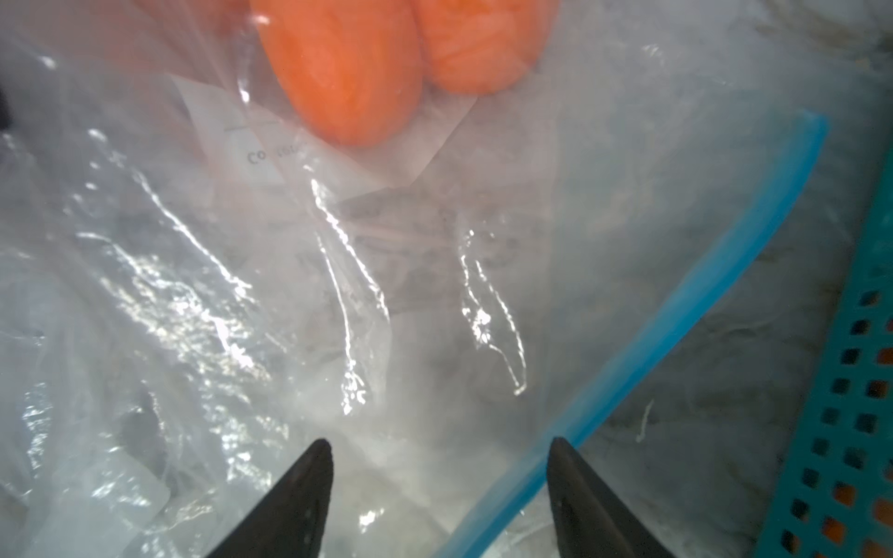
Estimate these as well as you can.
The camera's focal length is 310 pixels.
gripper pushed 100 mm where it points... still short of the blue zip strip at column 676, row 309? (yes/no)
No.
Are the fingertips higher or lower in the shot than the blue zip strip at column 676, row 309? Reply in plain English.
In the shot, the fingertips appear lower than the blue zip strip at column 676, row 309.
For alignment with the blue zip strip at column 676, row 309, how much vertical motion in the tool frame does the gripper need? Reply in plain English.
Shift 13 mm up to line up.
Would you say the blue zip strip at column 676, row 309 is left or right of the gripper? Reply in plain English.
Easy: right.
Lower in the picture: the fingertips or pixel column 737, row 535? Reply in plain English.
In the picture, pixel column 737, row 535 appears lower than the fingertips.
